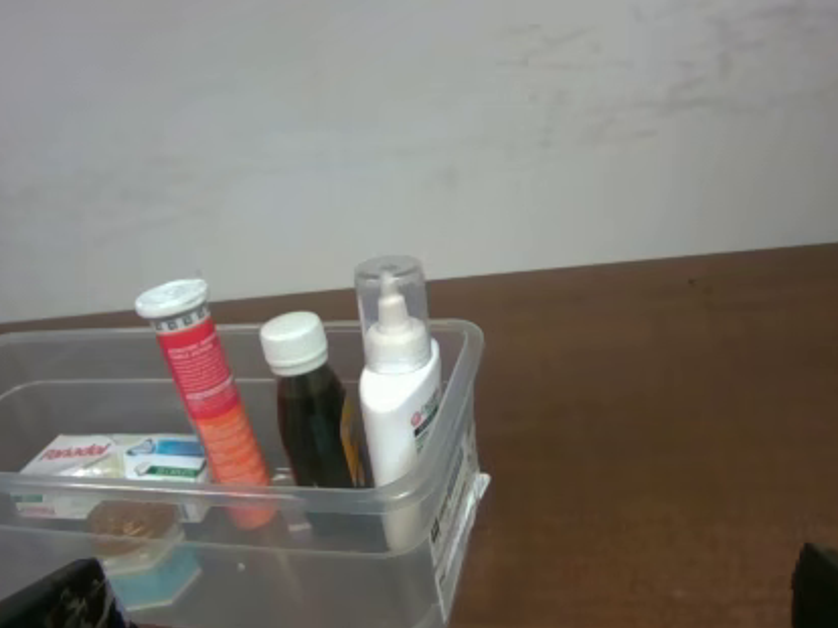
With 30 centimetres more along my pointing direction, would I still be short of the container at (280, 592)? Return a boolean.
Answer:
false
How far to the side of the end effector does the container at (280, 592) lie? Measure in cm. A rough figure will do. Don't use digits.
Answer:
six centimetres to the left
